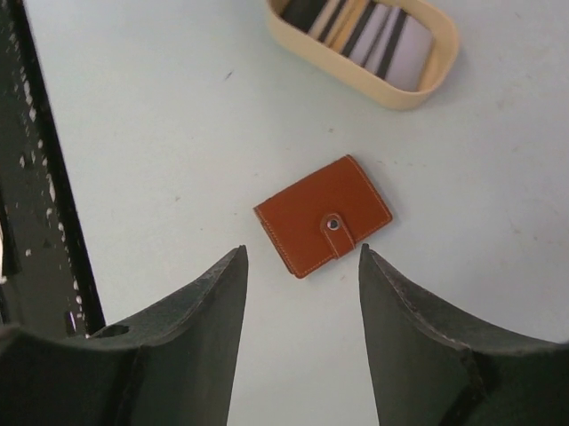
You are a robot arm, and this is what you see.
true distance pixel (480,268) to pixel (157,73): 36.6 centimetres
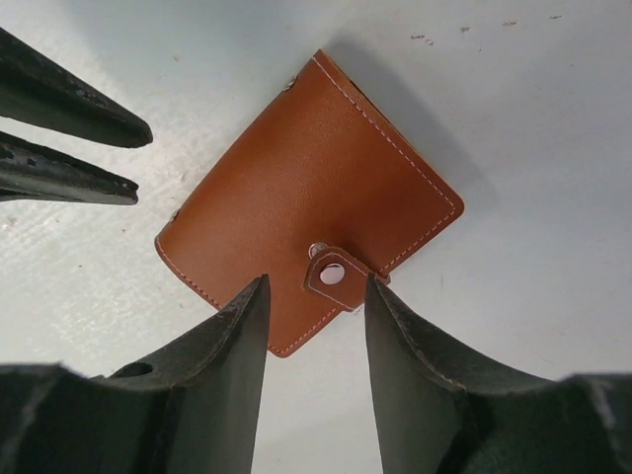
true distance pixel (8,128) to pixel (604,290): 26.8 centimetres
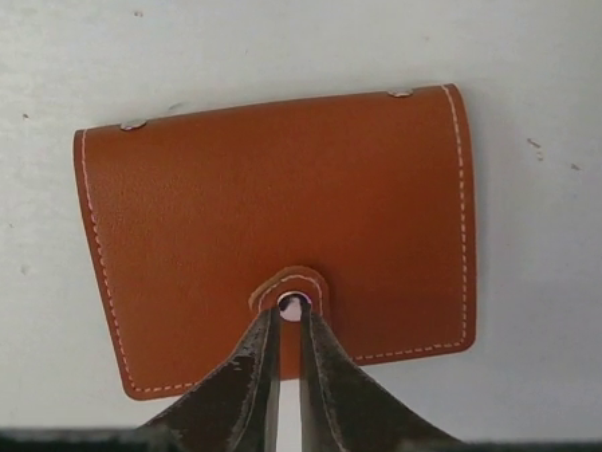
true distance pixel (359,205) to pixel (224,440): 9.6 centimetres
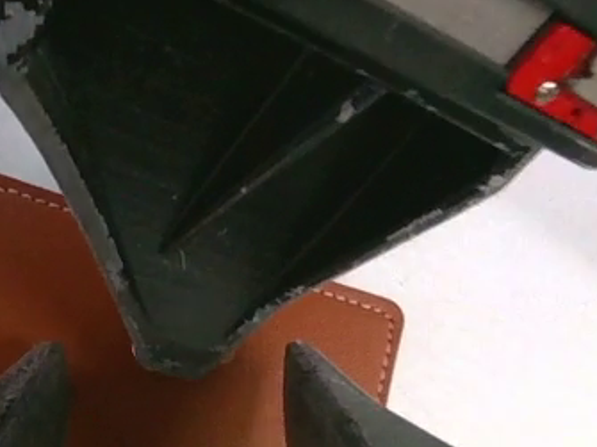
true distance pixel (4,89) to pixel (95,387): 8.3 centimetres
